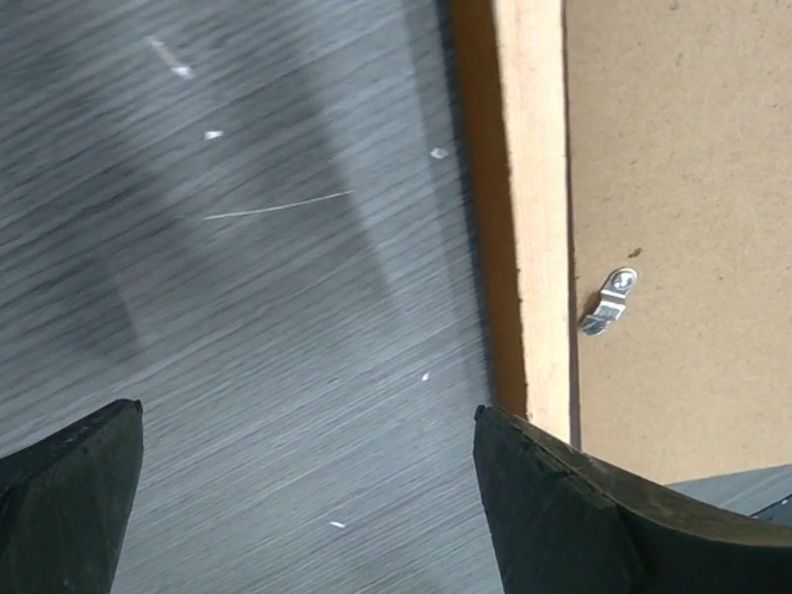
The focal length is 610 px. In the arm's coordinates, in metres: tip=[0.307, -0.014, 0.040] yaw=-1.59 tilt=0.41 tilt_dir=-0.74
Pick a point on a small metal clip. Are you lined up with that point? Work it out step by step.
Small metal clip: pixel (611, 300)
Going straight down, the gripper lands at: (280, 351)
Error right in the image: about 0.098 m
Error up in the image: about 0.009 m
Image right, in the arm's axes = (cos(yaw), sin(yaw)) = (cos(-1.59), sin(-1.59)) = (-0.019, -1.000)
Image up, in the arm's axes = (-sin(yaw), cos(yaw)) = (1.000, -0.019)
Move = error right * image right + error up * image up = 0.098 * (-0.019, -1.000) + 0.009 * (1.000, -0.019) = (0.007, -0.098) m
Goal = tip + move = (0.307, -0.014) + (0.007, -0.098) = (0.314, -0.112) m
Length of the move = sqrt(0.007^2 + (-0.098)^2) = 0.098 m
Lined up (within 0.02 m)? 0.098 >= 0.02, so no
